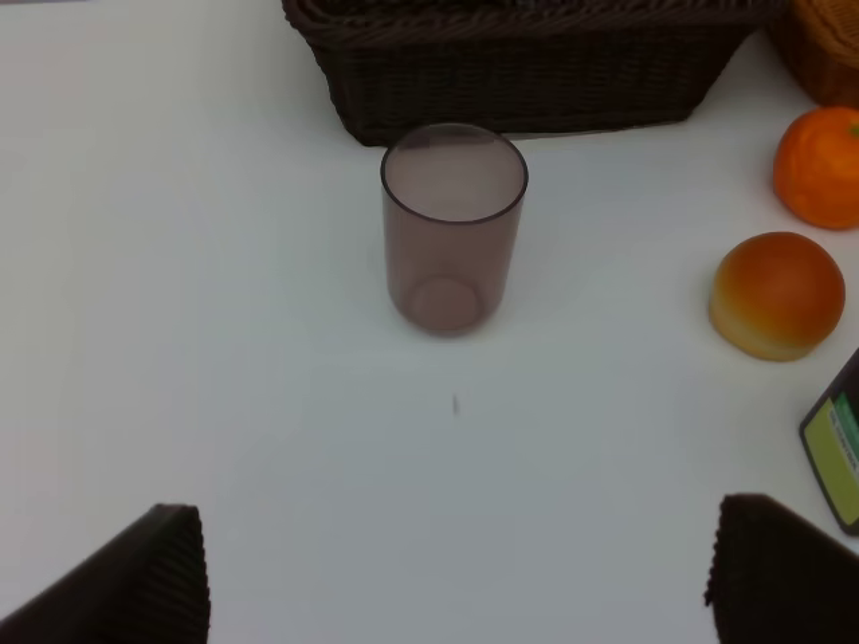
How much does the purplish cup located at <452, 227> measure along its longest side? about 10.8 centimetres
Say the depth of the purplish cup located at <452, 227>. about 35.2 centimetres
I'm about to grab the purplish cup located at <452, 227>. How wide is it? about 6.2 centimetres
